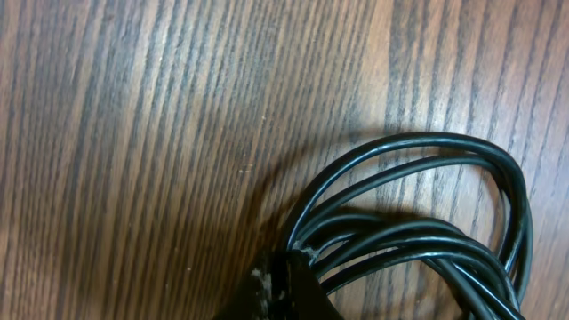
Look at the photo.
> How far apart are the point at (138, 124) and the point at (348, 291) in real space, point to point?
10.2 cm.
> What's the range from the camera to the point at (500, 69)?
10.8 cm.
> What is the direct line distance between the point at (500, 69) and the point at (417, 77)?
3.3 cm.
> Length of the straight line joining the point at (71, 85) and the point at (546, 200)?
18.6 cm.
> Tell me: the point at (138, 124) or the point at (546, 200), which is nearer the camera?
The point at (138, 124).
> What's the distance to the point at (71, 85) from the camera position?
9.4 cm.
> Could you estimate how far the point at (417, 77) is from the camera?
10.6 cm.
> Estimate the camera's range to the point at (348, 291).
11.7 cm.
